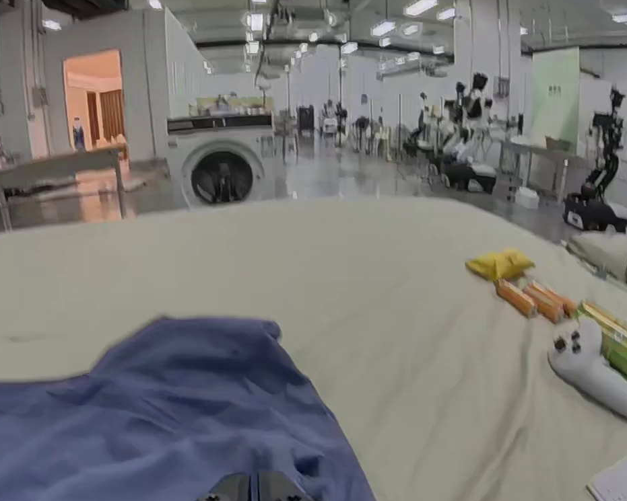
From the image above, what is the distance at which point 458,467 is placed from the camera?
0.791ft

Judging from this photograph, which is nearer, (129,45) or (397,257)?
(397,257)

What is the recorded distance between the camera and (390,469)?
24.2cm

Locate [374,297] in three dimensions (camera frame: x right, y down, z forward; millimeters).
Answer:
(81, 60, 499)

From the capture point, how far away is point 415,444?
0.264m

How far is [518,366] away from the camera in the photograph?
14.14 inches

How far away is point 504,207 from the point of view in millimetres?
3963

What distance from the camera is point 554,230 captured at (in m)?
3.238

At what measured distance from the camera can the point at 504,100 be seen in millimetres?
6218

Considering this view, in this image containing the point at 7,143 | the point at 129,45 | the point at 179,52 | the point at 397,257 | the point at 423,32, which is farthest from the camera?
the point at 423,32

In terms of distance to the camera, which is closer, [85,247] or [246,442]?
[246,442]

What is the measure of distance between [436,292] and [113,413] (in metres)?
0.427

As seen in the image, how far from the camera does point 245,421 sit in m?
0.269

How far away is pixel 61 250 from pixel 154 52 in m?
6.587

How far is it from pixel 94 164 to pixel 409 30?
311.97 inches

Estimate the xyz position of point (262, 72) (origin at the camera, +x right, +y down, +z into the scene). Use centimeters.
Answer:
(-91.9, -359.7, 717.0)

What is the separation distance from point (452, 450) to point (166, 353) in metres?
0.245

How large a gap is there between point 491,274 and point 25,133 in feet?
23.036

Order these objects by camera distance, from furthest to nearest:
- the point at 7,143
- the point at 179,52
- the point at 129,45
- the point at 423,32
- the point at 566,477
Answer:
the point at 423,32
the point at 179,52
the point at 129,45
the point at 7,143
the point at 566,477

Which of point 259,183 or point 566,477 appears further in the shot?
point 259,183

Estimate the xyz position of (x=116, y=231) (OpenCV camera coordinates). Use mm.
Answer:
(-433, -53, 778)

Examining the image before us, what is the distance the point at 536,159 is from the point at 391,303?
19.809 ft

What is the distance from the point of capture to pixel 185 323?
0.313 m
